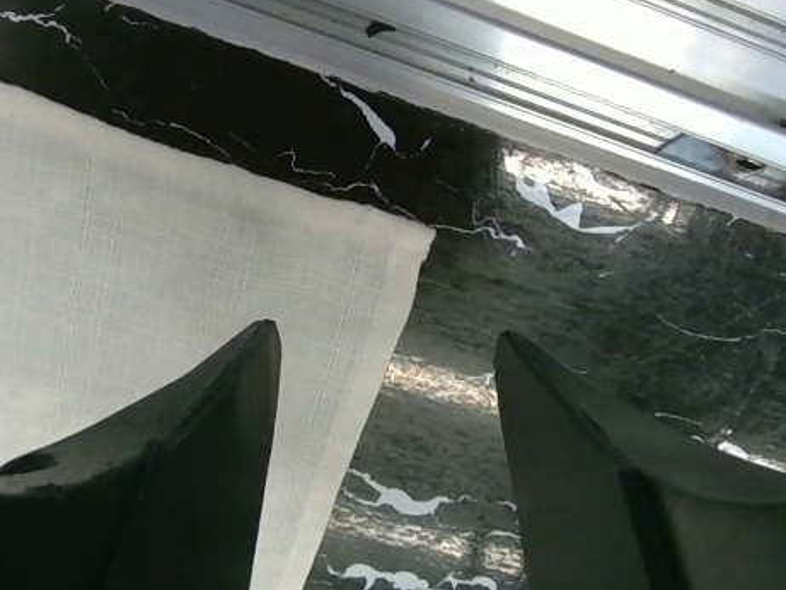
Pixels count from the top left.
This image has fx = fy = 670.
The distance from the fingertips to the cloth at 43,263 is 4 inches.
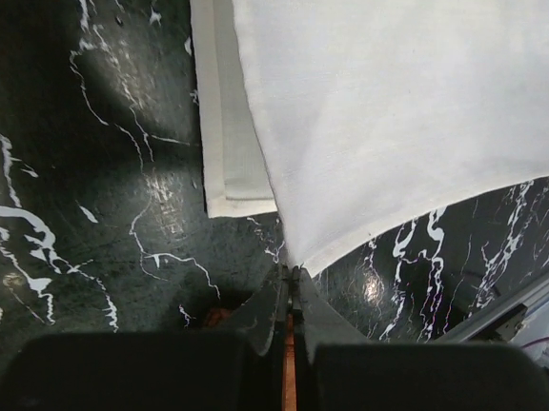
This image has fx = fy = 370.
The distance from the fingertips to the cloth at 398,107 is 5 inches.
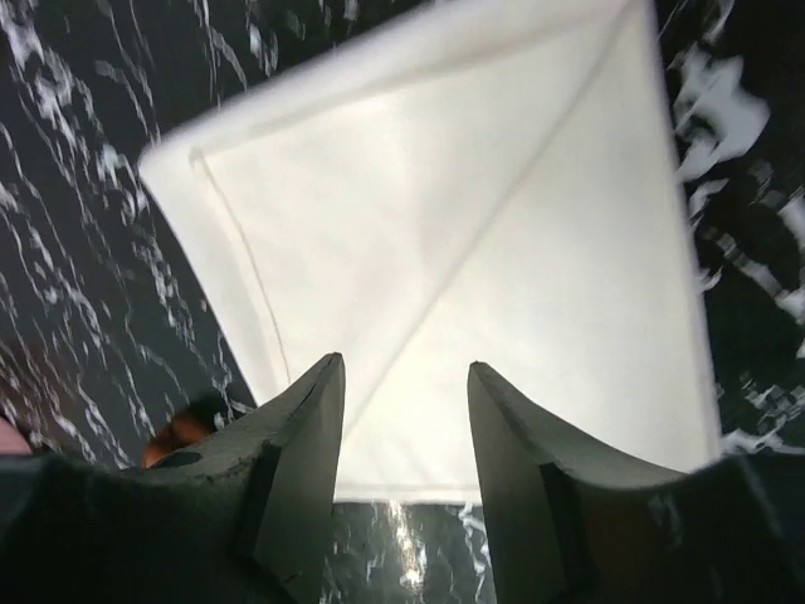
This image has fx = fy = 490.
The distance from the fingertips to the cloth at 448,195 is 4 inches.
